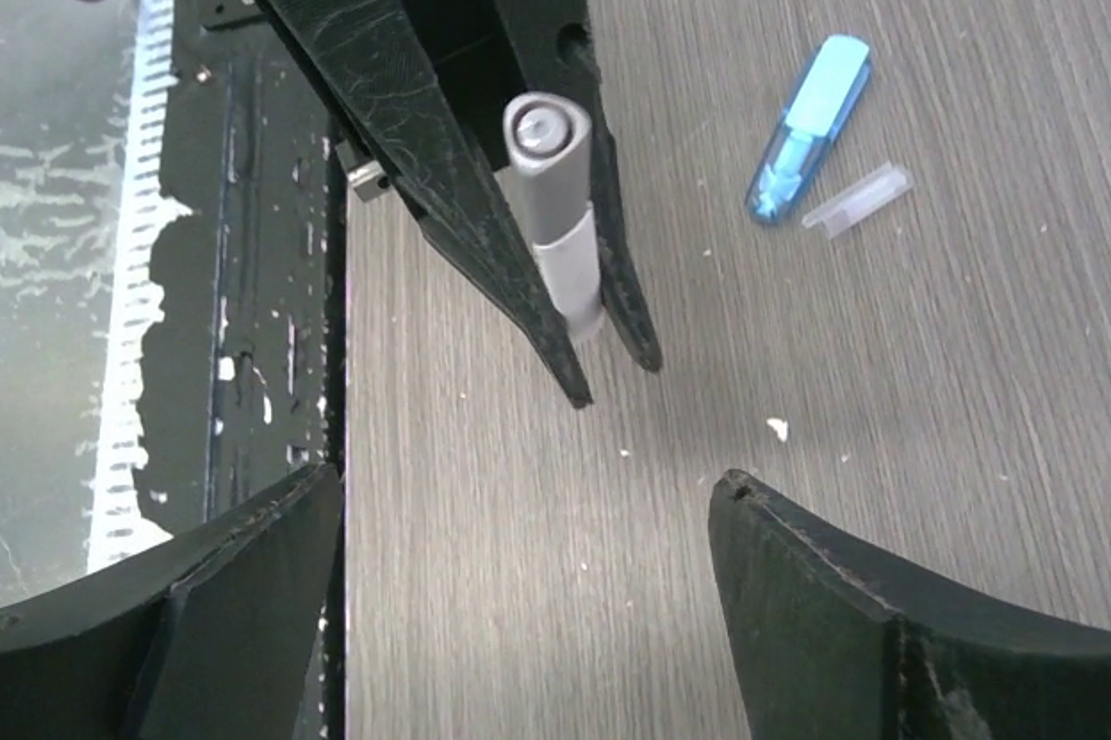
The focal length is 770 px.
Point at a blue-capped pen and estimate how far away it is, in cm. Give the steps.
Position in the image: (833, 79)
Edge pixels: (757, 220), (856, 38)
Size in pixels = √((856 - 757)² + (220 - 38)²) = 207 px
Real size ≈ 9.1 cm
Distance = focal length · real size / size in pixels = 770 · 9.1 / 207 = 33.9 cm
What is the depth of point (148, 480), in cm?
37.3
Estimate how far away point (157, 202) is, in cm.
41.7
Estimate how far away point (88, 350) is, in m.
0.403
